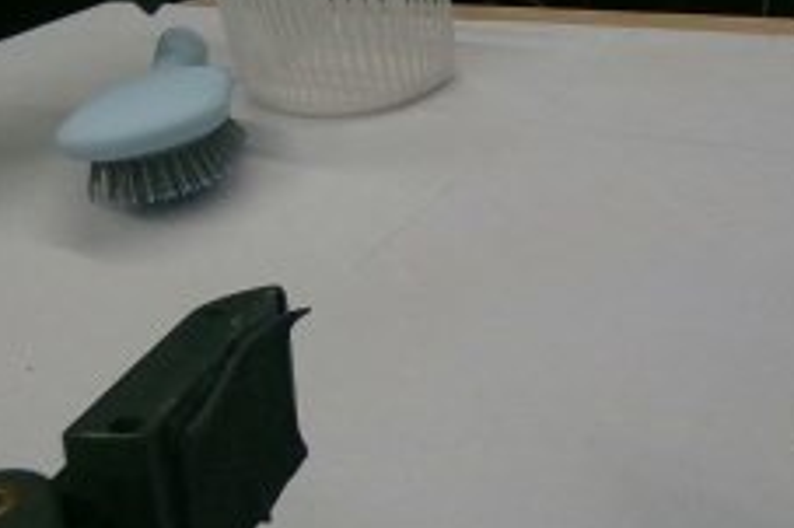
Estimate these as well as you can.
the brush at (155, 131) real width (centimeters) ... 6
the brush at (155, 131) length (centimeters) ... 8
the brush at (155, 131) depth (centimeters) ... 29
